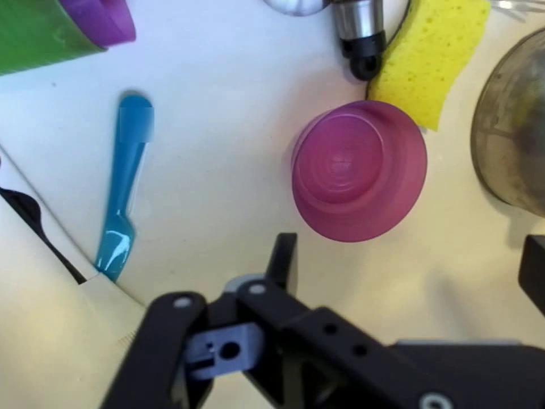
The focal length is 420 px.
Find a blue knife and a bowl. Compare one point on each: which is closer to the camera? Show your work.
Blue knife: pixel (125, 176), depth ~ 30.8 cm
Bowl: pixel (337, 165), depth ~ 36.5 cm
Depths: 30.8 < 36.5
Closer: blue knife
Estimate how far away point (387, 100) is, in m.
0.346
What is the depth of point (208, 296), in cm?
37.0
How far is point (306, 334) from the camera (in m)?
0.089
